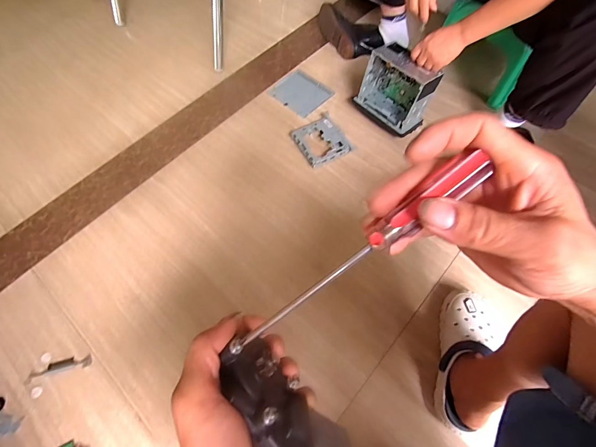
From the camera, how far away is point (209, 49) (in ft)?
3.550

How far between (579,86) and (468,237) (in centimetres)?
65.6

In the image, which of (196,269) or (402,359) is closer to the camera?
(402,359)

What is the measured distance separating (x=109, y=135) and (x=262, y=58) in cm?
58.0

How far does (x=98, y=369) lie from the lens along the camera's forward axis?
66.6cm

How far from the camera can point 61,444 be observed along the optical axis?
611 millimetres

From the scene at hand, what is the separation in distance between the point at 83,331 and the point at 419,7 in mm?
1085

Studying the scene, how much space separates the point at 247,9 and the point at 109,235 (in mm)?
1038

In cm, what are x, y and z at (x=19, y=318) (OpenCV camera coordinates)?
(-67.4, 23.1, 72.6)

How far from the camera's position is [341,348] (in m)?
0.672

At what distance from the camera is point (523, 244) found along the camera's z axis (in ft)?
0.511

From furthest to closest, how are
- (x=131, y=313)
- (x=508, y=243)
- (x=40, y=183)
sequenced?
1. (x=40, y=183)
2. (x=131, y=313)
3. (x=508, y=243)

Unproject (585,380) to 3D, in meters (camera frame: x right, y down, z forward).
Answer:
(0.300, 0.164, 0.313)

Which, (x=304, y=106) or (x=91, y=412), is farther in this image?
(x=304, y=106)

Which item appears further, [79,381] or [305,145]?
[305,145]

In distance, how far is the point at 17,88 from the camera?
105.3 cm

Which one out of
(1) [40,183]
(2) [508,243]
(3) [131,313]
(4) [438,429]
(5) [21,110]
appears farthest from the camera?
(5) [21,110]

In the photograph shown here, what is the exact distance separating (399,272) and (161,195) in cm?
68.2

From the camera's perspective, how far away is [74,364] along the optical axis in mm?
672

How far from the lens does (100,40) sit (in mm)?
1142

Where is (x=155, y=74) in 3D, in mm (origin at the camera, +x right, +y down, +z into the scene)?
(-501, -523, 1050)

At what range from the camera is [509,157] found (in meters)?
0.166

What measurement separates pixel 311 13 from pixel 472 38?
80.5cm
